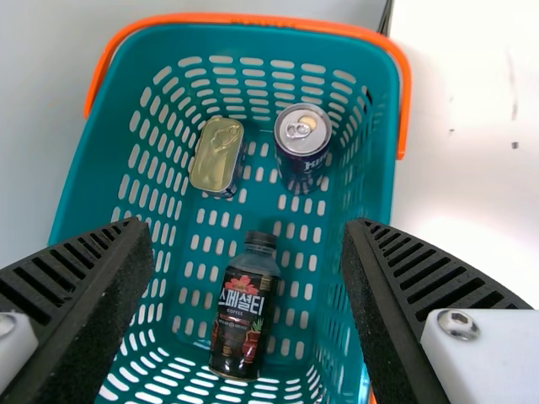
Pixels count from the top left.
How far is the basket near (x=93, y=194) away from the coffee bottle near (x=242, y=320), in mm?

200

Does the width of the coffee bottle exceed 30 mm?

yes

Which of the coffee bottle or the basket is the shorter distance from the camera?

basket

